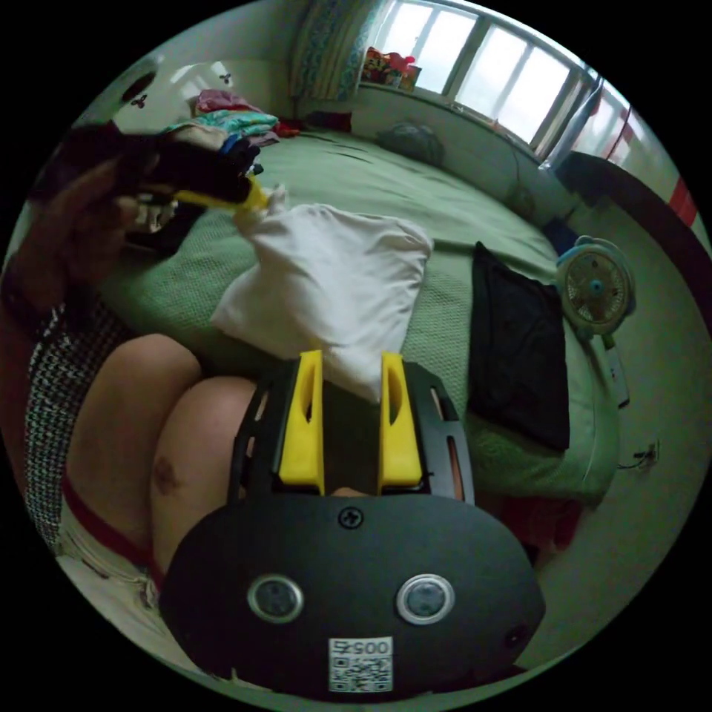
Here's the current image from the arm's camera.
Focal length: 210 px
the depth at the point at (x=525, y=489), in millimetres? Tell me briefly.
The camera is separated from the point at (x=525, y=489) by 291mm.
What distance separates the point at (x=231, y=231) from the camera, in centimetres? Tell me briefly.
From the viewpoint of this photo, the point at (x=231, y=231) is 32.8cm away.
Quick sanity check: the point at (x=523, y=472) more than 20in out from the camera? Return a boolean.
False
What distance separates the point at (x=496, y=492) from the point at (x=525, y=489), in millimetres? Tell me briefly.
The real-world distance between the point at (x=496, y=492) and the point at (x=525, y=489) is approximately 82mm.
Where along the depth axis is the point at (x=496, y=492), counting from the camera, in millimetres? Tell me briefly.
Measured from the camera, the point at (x=496, y=492) is 293mm away.
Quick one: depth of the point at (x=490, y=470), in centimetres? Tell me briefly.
From where the picture was taken, the point at (x=490, y=470) is about 27.6cm away.
